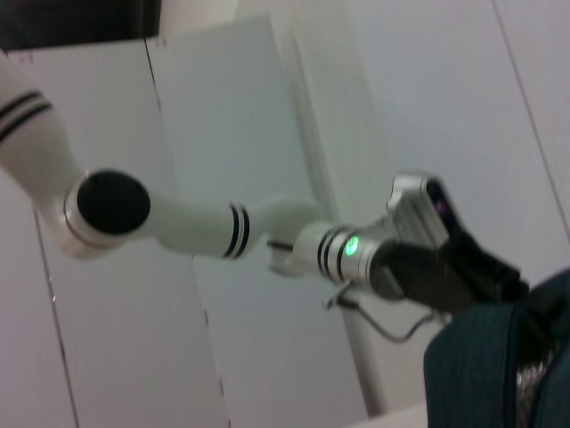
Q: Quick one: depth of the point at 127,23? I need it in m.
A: ~4.29 meters.
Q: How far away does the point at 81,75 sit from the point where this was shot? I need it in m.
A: ~1.52 meters.
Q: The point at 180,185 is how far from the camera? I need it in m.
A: ~1.50 meters.
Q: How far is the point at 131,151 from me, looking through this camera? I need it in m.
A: ~1.50 meters.
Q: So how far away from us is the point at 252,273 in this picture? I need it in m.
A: ~1.47 meters.
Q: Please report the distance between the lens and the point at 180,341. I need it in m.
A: ~1.43 meters.
